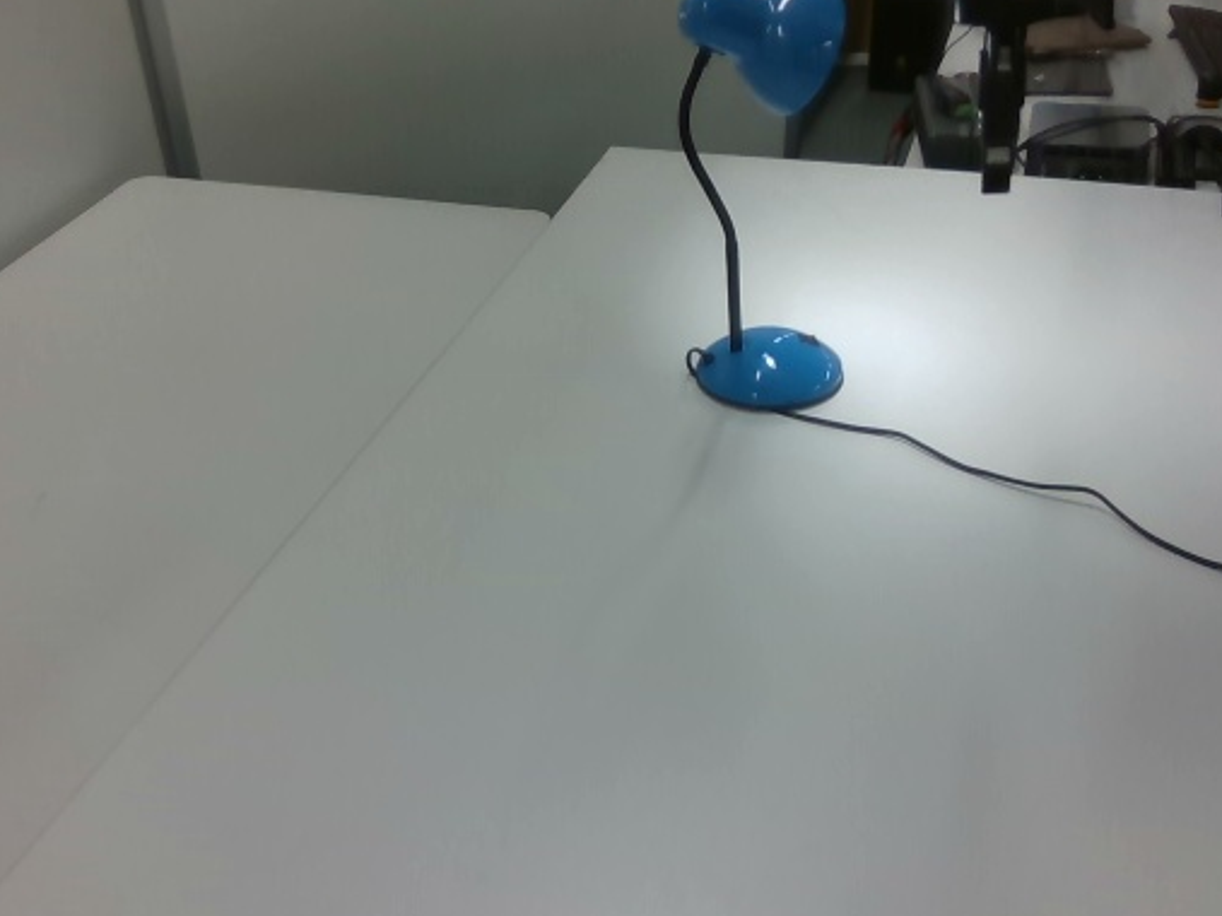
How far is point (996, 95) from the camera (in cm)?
109.4
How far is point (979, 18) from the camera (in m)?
1.101
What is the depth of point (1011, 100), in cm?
109.2
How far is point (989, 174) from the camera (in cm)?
114.3
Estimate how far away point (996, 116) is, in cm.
118.4
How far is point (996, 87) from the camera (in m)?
1.089
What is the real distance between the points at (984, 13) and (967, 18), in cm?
1.5
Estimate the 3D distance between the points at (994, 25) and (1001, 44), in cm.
1.5
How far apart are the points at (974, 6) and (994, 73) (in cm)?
6.0
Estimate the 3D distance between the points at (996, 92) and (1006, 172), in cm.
6.7
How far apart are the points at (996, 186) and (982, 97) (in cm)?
6.9
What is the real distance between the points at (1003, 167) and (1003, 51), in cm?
8.6
